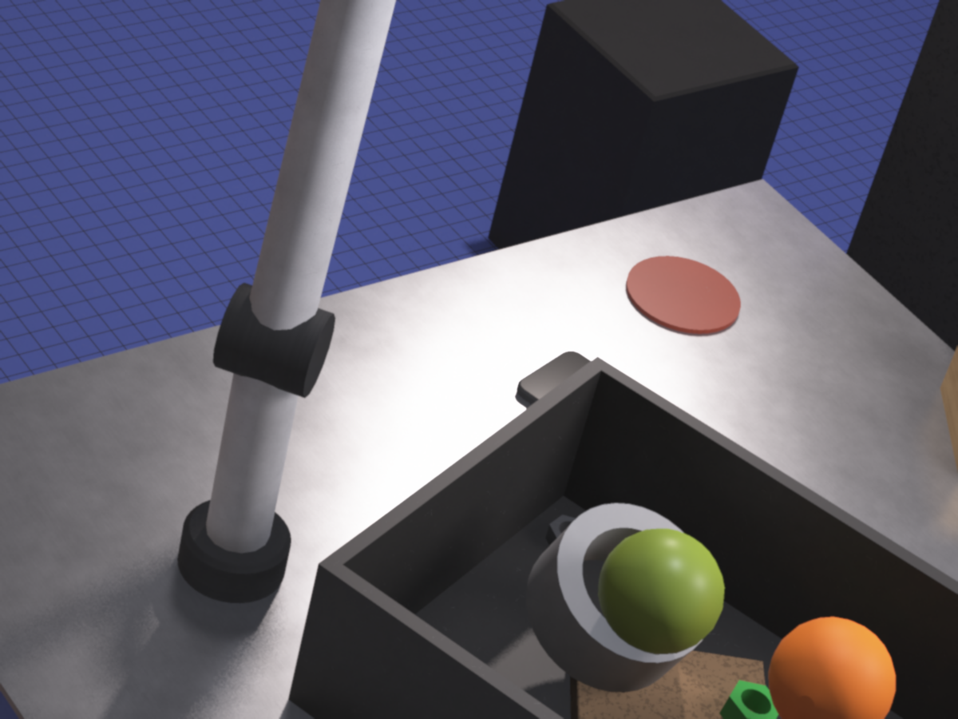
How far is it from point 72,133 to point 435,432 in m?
1.694

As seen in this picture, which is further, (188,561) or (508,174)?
(508,174)

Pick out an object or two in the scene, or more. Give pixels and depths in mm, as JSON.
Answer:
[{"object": "nut", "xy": [750, 701], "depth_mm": 1595}]

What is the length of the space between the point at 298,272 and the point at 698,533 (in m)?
0.377

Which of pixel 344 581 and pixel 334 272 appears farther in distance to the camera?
pixel 334 272

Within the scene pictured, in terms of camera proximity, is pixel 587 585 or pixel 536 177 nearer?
pixel 587 585

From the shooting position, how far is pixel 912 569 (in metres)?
1.597

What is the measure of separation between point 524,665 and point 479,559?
0.307ft

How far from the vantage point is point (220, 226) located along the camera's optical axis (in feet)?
10.725

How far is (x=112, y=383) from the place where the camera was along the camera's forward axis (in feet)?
5.773

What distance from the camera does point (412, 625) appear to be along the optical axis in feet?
4.805

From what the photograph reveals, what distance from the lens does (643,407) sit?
1.678 metres

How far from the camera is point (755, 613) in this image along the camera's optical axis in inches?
66.75

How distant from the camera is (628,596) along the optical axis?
59.20 inches

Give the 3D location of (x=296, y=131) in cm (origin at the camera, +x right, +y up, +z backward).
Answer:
(-10.6, 13.2, -144.4)

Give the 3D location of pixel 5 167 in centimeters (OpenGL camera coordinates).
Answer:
(-62.2, 25.2, -327.4)

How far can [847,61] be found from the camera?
12.866ft

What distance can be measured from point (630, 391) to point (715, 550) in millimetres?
124
